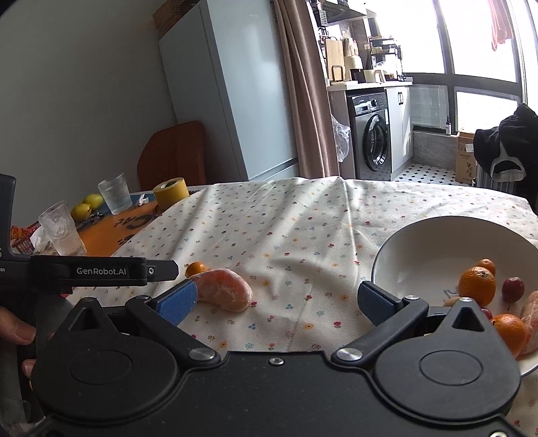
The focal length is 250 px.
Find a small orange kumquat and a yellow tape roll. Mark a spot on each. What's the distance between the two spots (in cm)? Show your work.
Small orange kumquat: at (196, 268), depth ≈ 29.6 cm
Yellow tape roll: at (170, 192), depth ≈ 52.8 cm
Difference in the image plane ≈ 18.6 cm
Depth difference = 52.8 - 29.6 = 23.2 cm
Straight-line distance = √(difference in the image plane² + depth difference²) = √(18.6² + 23.2²) = 29.7 cm
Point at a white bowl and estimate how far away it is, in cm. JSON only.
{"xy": [417, 242], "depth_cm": 24.2}
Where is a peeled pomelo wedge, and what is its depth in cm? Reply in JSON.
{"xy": [223, 288], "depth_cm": 25.9}
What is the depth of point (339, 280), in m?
0.25
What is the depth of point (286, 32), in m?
0.95
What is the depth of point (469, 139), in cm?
165.3
